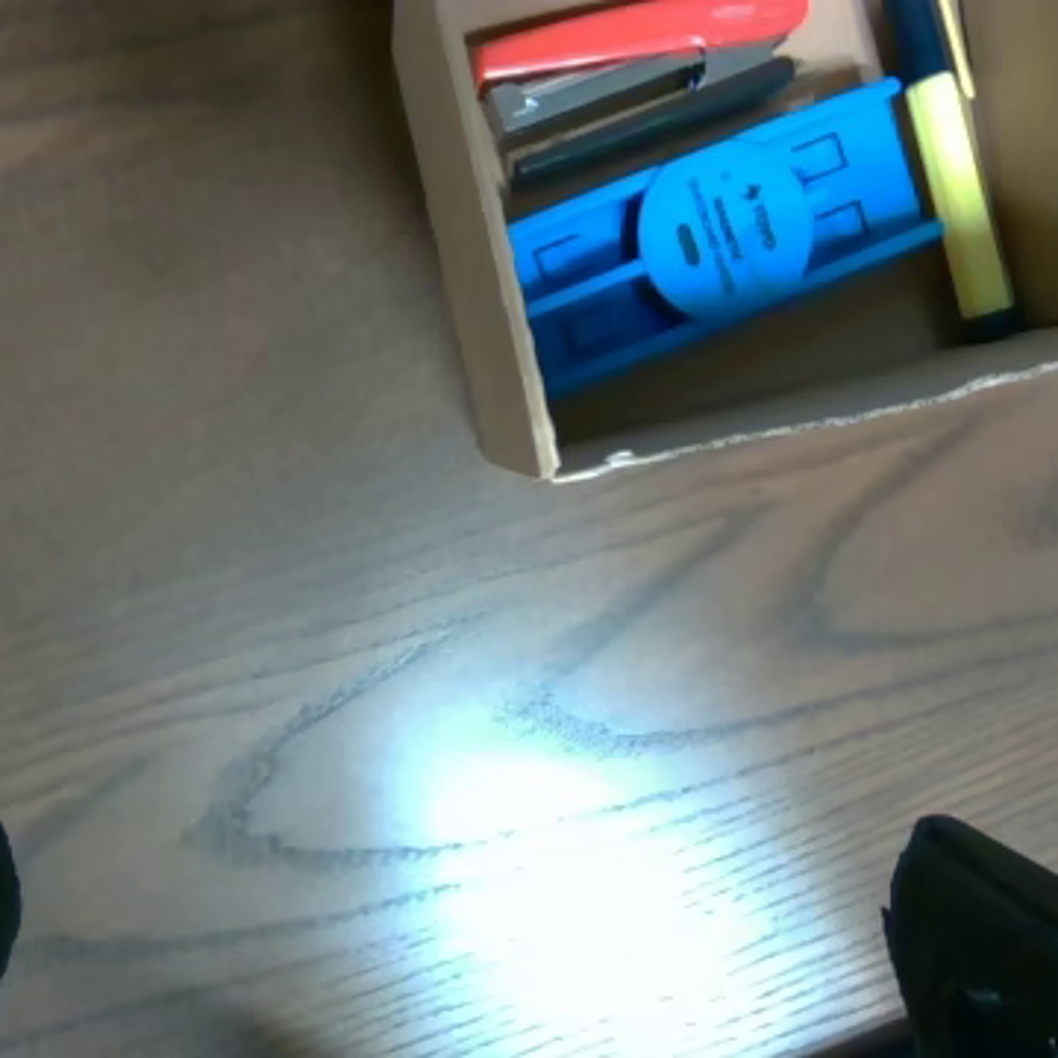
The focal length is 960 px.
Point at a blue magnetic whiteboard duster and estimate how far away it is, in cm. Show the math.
Location: (768, 216)
Edge pixels: (691, 157), (753, 313)
Size in pixels = sqrt((753 - 691)^2 + (313 - 157)^2) = 168 px
Real size ≈ 4.9 cm
Depth = focal length * real size / size in pixels = 960 * 4.9 / 168 = 28.0 cm
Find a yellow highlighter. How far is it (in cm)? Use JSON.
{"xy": [938, 113], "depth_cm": 29.4}
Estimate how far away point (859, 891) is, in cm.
34.3
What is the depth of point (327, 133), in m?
0.298
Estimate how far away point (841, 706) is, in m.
0.334
